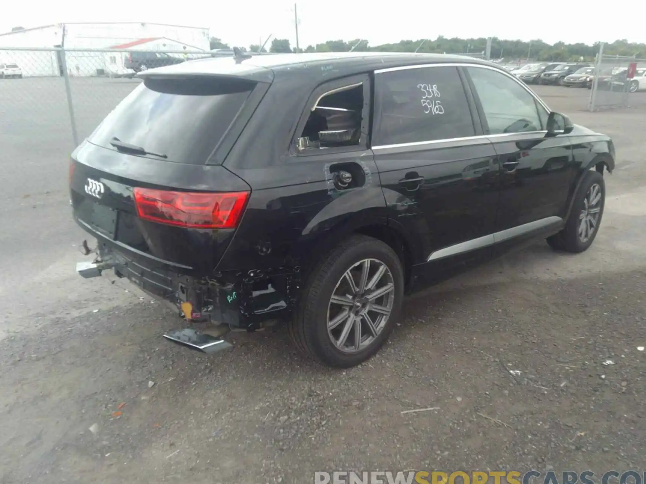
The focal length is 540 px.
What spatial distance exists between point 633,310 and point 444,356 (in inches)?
67.7

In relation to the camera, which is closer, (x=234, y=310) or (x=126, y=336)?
(x=234, y=310)

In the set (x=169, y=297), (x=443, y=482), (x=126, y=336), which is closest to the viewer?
(x=443, y=482)

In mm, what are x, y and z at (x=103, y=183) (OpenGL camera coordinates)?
(-1255, 332, -3091)

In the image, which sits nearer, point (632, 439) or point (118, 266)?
point (632, 439)

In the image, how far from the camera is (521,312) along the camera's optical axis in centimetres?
418

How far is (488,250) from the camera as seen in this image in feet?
13.6

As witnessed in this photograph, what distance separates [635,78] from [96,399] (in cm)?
2725

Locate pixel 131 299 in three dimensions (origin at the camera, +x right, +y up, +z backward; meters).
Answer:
(-1.53, -0.46, -4.34)

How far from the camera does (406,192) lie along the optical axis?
336cm

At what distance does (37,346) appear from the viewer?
3.69 metres

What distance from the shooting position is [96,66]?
8524 mm

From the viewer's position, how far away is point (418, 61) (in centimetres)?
366

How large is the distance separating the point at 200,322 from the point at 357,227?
1.04 meters

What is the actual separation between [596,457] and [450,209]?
1700 mm

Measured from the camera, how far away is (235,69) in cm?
307

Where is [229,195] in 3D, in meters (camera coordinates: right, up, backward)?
(-0.45, 0.23, -2.63)

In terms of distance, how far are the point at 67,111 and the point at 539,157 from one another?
26.3 feet

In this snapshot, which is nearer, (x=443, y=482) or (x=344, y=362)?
(x=443, y=482)

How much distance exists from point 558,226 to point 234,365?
3164 mm

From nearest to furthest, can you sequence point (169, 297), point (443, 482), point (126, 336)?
point (443, 482) < point (169, 297) < point (126, 336)

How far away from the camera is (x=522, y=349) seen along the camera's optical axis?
3.64m

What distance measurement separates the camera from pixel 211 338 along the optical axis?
3.01 metres
